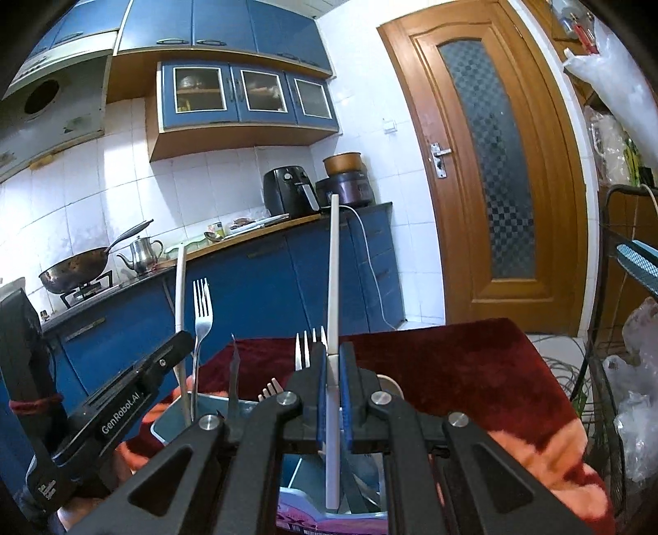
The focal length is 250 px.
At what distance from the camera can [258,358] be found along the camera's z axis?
429 millimetres

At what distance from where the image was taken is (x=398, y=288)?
154.2 centimetres

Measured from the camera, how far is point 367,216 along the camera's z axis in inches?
50.38

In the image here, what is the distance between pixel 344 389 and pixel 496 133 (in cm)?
130.9

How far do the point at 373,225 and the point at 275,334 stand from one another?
2.586 feet

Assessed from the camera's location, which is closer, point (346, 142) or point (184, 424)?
point (184, 424)

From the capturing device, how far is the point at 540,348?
925 millimetres

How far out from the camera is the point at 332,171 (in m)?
1.327

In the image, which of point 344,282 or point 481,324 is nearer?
point 481,324

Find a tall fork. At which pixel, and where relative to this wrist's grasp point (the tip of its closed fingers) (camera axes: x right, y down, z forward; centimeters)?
[203,304], offset (-11.4, -2.0, 7.6)

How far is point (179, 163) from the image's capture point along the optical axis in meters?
1.002

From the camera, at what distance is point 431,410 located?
9.21 inches

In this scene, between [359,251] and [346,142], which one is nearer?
[359,251]

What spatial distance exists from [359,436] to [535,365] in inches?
11.90

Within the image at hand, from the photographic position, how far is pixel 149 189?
910mm

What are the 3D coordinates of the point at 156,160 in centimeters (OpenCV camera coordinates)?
(-85.3, -61.4, 90.8)

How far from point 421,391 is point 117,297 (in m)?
0.722

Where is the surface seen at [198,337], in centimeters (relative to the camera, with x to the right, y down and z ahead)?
(-11.8, 4.6, 20.1)
